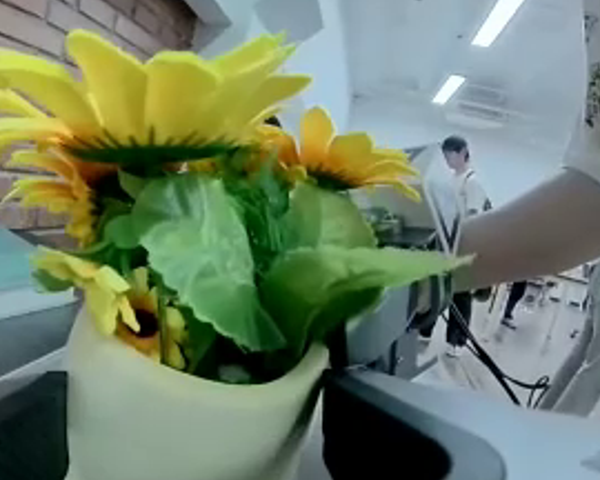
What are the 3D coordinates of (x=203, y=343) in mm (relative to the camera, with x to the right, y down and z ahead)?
(-27, 31, 95)

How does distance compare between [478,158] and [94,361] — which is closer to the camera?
[94,361]

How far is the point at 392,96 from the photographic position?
5.18 meters

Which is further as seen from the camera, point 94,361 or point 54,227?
point 54,227

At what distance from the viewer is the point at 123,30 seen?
2.024 ft

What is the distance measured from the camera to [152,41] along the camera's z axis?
0.73m

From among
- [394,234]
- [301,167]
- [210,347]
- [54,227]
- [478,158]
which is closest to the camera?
[210,347]

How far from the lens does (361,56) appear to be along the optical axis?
4291mm

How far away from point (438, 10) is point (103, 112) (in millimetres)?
3900

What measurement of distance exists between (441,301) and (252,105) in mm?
178

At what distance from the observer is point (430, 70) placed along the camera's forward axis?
4.37 meters

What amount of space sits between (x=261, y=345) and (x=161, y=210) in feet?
0.16

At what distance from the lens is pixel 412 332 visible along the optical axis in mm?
232

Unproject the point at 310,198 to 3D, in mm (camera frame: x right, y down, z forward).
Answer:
(4, -14, 115)

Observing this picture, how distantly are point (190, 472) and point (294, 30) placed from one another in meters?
1.32

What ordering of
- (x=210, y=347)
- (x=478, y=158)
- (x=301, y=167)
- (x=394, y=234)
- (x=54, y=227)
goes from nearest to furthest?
(x=210, y=347) → (x=301, y=167) → (x=394, y=234) → (x=54, y=227) → (x=478, y=158)

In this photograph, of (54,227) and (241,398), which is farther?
(54,227)

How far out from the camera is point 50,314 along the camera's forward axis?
0.28 metres

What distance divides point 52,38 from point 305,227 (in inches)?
26.22

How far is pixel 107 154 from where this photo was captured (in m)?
0.08

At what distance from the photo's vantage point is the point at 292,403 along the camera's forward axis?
9.8 cm

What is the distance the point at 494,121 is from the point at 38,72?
6.16 m

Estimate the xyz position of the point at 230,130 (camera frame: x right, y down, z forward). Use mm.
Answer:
(-19, -32, 91)
